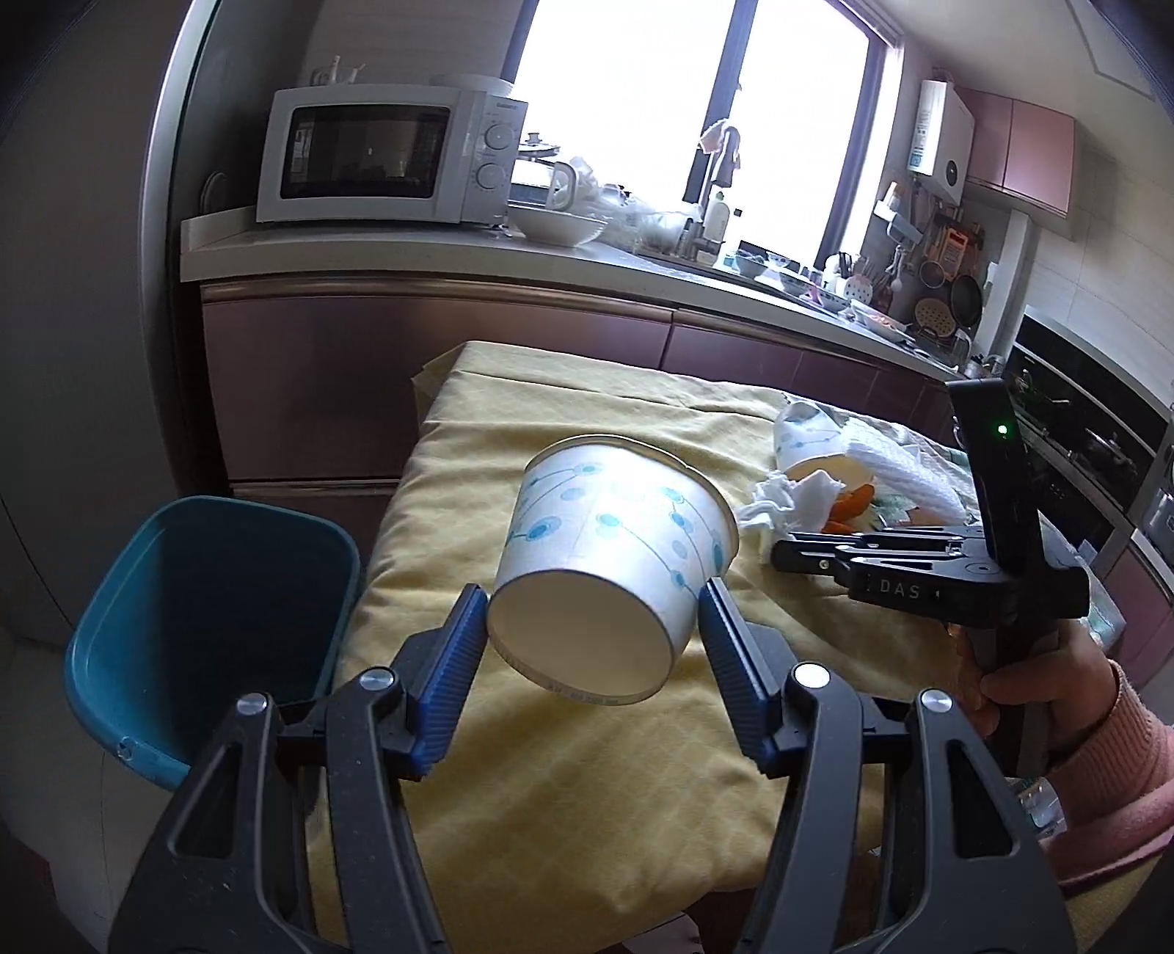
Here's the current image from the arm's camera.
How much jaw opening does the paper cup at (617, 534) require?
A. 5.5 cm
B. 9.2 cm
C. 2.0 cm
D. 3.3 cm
A
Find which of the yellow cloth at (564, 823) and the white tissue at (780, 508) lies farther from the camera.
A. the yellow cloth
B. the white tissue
B
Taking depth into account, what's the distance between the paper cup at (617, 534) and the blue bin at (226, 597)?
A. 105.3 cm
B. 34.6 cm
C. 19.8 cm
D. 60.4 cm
B
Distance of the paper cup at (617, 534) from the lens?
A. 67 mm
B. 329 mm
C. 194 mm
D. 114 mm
D
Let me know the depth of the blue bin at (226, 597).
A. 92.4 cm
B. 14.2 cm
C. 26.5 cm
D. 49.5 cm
C
